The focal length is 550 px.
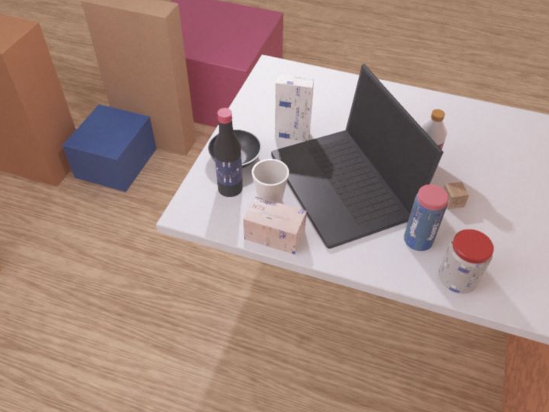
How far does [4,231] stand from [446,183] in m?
1.914

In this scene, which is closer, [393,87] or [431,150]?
[431,150]

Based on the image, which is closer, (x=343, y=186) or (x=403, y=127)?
(x=403, y=127)

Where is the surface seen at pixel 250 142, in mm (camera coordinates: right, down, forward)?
(-60, -162, 1388)

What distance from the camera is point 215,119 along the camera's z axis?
2.775 m

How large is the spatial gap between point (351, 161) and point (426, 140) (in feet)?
0.846

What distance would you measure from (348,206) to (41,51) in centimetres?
156.9

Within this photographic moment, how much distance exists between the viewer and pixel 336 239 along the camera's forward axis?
1200 millimetres

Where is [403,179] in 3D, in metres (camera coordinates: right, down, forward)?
(0.293, -0.059, 1.240)

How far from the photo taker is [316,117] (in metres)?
1.486

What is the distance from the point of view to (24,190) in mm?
2522

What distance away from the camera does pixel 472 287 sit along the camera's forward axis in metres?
1.108

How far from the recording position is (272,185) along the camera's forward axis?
1188mm

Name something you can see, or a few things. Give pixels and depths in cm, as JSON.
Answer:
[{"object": "jar", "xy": [466, 261], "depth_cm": 104.9}, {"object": "box", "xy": [274, 225], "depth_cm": 114.9}, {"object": "laptop", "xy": [362, 167], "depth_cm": 134.5}]

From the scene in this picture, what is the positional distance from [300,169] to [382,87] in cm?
27.4

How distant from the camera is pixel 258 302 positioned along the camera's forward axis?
84.75 inches

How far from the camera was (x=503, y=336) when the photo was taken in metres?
2.068

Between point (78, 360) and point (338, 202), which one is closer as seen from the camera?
point (338, 202)
